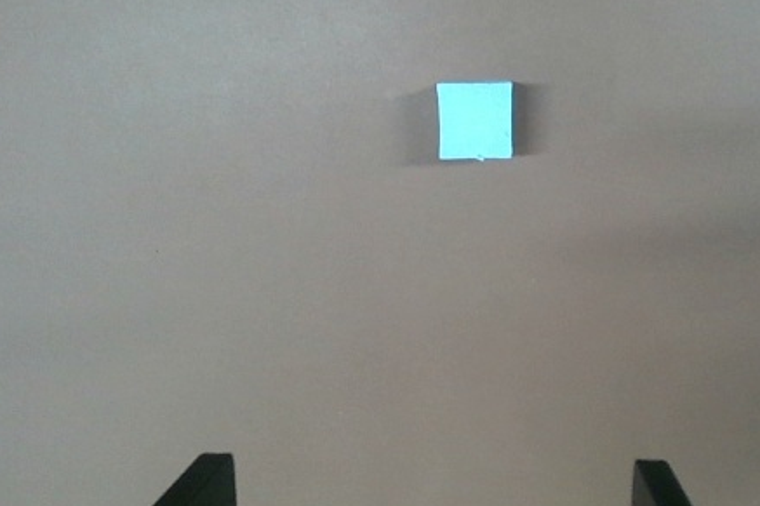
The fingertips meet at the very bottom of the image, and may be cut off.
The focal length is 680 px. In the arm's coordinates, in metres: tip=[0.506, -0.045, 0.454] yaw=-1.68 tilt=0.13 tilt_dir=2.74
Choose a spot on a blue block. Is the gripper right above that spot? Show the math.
Blue block: pixel (475, 120)
Going straight down, the gripper lands at: (483, 207)
Error right in the picture ≈ -0.004 m
Error up in the picture ≈ 0.079 m
Picture right, in the arm's axes = (cos(yaw), sin(yaw)) = (cos(-1.68), sin(-1.68)) = (-0.109, -0.994)
Picture up, in the arm's axes = (-sin(yaw), cos(yaw)) = (0.994, -0.109)
Move = error right × picture right + error up × picture up = -0.004 × (-0.109, -0.994) + 0.079 × (0.994, -0.109) = (0.079, -0.005) m
Target = tip + move = (0.506, -0.045) + (0.079, -0.005) = (0.585, -0.050) m
Distance to move = √(0.079² + (-0.005)²) = 0.079 m
Lined up (within 0.02 m)? 0.079 ≥ 0.02, so no
